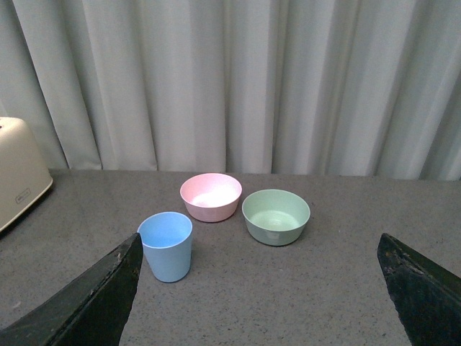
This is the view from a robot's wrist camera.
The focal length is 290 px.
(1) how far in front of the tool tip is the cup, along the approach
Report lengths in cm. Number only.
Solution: 26.6
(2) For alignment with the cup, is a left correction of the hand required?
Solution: yep
